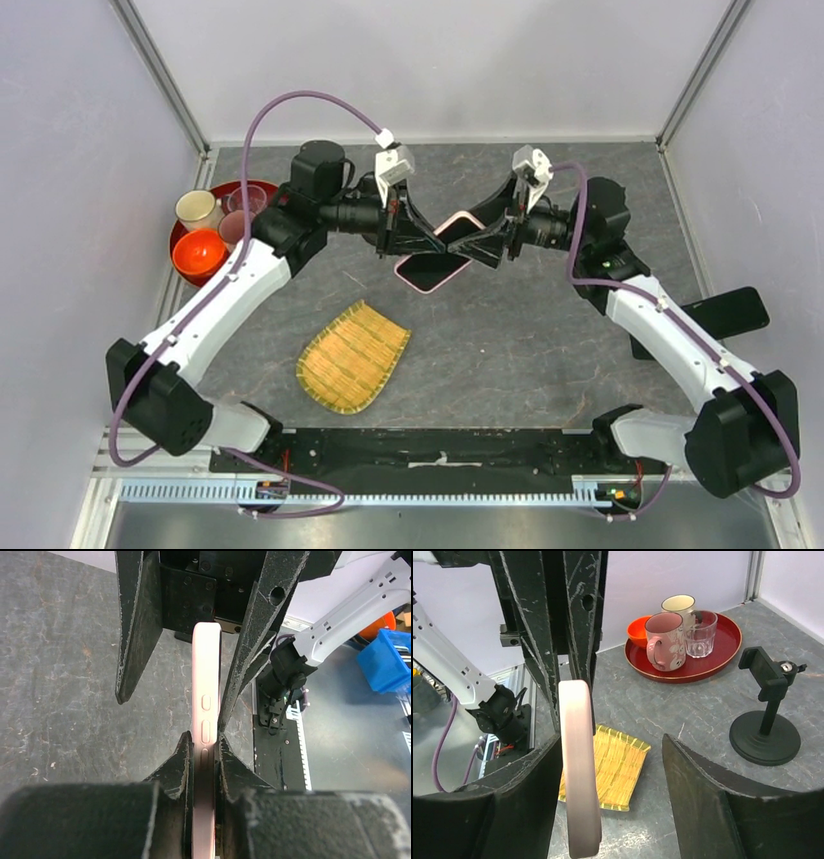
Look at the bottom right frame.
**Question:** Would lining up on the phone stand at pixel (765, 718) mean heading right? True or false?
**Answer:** True

